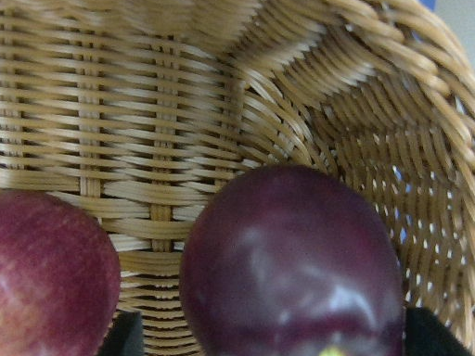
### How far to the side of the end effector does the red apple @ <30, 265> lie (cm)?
From here, 7.6 cm left.

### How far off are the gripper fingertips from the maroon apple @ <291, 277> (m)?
I estimate 0.040 m.

